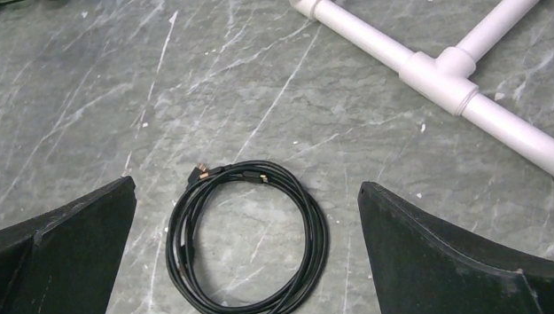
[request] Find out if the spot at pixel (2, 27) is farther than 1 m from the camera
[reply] No
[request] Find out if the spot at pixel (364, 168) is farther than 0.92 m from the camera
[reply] No
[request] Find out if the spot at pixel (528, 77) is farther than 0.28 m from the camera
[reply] Yes
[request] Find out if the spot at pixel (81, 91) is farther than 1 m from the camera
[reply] No
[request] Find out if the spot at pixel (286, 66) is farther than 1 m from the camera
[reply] No
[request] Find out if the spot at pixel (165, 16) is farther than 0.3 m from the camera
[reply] Yes
